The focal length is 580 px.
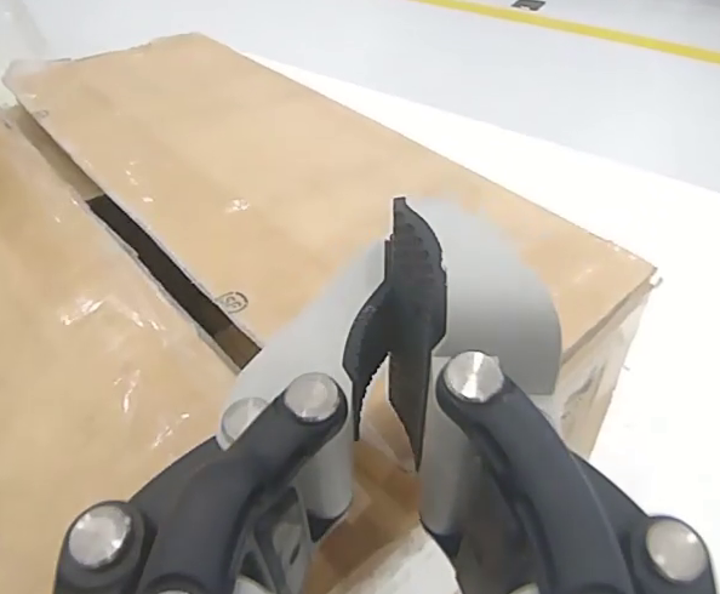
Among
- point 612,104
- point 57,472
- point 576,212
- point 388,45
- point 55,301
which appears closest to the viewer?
point 57,472

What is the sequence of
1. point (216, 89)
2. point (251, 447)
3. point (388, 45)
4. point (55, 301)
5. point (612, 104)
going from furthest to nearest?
point (388, 45) > point (612, 104) > point (216, 89) > point (55, 301) > point (251, 447)

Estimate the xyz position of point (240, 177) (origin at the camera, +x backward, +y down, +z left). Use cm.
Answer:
(-23.7, -4.8, 5.0)

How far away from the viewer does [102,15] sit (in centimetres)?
250.2

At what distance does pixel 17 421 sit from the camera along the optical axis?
169 millimetres

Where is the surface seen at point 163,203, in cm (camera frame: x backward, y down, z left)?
(-22.7, -3.6, 7.7)

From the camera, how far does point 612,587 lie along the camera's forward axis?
63 mm

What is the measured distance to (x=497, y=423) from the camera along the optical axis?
0.081m

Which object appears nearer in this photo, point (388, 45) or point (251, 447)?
point (251, 447)

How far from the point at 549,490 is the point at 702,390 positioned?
323mm

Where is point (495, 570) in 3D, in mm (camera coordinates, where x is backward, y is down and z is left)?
(-82, 38, -18)

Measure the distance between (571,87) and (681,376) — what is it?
1678mm

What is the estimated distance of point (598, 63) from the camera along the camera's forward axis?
1893 millimetres

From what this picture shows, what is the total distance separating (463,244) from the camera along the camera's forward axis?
0.360ft

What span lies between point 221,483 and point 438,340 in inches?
1.72

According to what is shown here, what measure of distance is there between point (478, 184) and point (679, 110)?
177.8 cm

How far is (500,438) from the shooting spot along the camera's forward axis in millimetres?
79

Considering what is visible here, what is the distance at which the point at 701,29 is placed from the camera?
200.9cm

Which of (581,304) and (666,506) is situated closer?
(581,304)

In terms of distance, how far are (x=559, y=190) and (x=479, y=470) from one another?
1.415ft

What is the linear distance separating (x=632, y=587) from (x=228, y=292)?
0.150 meters

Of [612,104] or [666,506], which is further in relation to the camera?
[612,104]

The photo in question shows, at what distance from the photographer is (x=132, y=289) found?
198 millimetres
